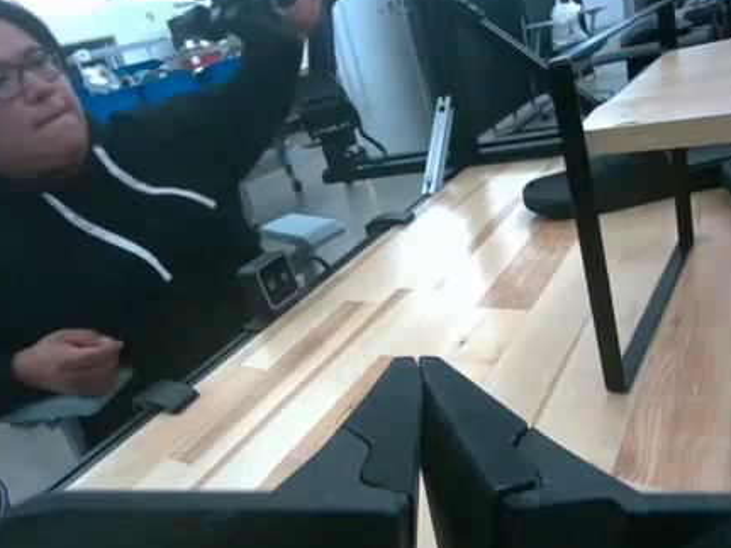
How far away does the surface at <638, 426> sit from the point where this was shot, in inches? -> 10.8 inches, roughly.
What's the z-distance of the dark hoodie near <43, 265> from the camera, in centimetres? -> It's roughly 51.5 centimetres from the lens.
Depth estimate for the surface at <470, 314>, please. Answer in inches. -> Approximately 16.8 inches.
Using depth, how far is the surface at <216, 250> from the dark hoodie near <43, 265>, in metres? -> It's about 0.163 metres.
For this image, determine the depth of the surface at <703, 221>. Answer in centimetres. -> Looks like 46.5 centimetres.
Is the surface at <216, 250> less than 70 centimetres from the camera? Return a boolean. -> true
